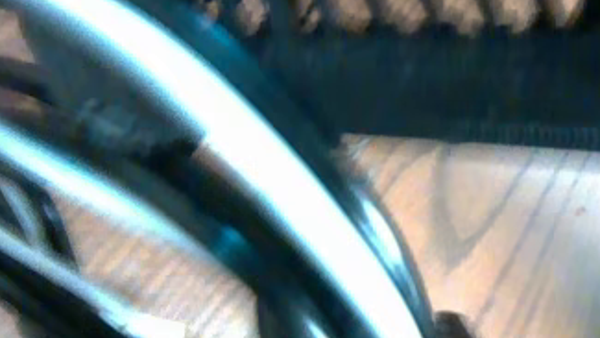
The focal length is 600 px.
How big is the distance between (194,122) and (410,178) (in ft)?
0.77

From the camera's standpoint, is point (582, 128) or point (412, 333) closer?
point (582, 128)

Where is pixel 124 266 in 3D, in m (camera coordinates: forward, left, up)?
(0.214, 0.058, -0.033)

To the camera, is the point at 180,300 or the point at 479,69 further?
the point at 180,300

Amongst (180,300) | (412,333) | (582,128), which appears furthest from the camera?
(180,300)

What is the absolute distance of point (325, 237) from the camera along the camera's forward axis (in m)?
0.06

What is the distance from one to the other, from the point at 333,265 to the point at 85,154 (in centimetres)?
2.9

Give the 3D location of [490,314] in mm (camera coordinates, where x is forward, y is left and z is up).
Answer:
(293, -95, -73)

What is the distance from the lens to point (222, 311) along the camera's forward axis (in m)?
0.23

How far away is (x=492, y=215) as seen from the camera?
0.31 metres

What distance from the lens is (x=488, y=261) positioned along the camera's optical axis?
300 mm

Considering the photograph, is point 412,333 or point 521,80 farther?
point 412,333

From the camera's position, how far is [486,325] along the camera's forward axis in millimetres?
291

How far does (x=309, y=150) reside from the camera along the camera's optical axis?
0.06 metres

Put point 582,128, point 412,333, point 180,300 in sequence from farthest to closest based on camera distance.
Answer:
point 180,300 > point 412,333 > point 582,128

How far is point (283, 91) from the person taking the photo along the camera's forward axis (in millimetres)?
56

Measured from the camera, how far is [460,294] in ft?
0.94

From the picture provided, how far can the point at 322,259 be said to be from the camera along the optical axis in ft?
0.21

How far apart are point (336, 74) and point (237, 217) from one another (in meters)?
0.02

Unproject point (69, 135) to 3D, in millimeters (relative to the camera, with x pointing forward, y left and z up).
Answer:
(69, 25, 4)

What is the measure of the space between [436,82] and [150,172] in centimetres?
3.2
